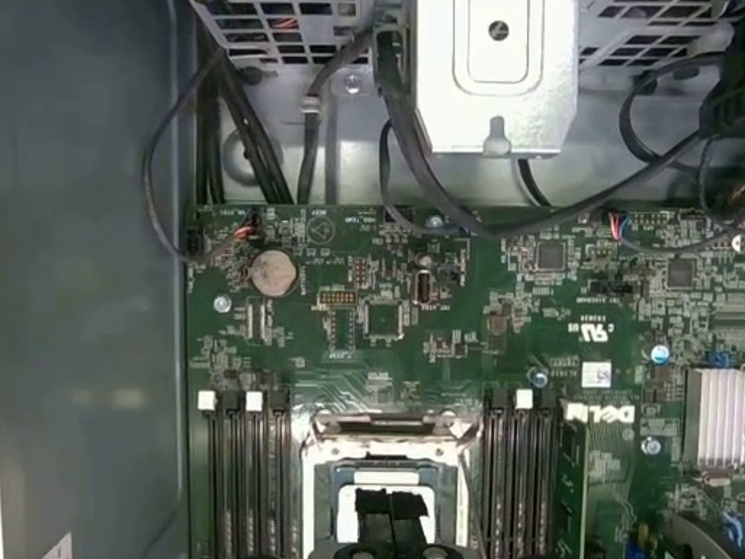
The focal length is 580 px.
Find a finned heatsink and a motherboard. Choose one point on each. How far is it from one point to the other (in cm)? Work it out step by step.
Finned heatsink: pixel (742, 411), depth ≈ 25.4 cm
Motherboard: pixel (584, 400), depth ≈ 26.4 cm
Difference across the image ≈ 6.8 cm
Depth difference = 26.4 - 25.4 = 1.0 cm
Straight-line distance = sqrt(difference across the image^2 + depth difference^2) = sqrt(6.8^2 + 1.0^2) = 6.9 cm
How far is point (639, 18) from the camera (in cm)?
20.4
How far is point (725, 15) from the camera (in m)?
0.200
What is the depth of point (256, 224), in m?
0.247
